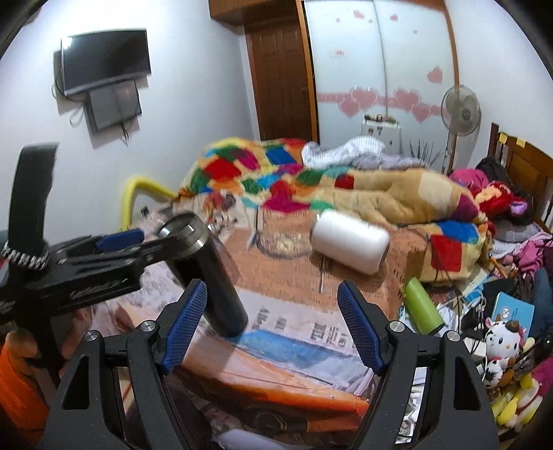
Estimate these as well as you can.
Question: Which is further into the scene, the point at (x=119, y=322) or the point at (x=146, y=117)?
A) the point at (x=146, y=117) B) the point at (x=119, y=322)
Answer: A

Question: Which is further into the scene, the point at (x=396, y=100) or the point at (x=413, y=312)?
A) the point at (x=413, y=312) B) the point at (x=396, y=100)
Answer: B

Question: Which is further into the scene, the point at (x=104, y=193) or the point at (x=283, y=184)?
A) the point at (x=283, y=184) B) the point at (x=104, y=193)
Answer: B

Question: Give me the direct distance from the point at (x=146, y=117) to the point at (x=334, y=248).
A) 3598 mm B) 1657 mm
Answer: B

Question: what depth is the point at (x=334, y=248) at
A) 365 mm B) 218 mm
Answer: A

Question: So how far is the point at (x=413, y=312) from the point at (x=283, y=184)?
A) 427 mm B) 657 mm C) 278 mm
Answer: B

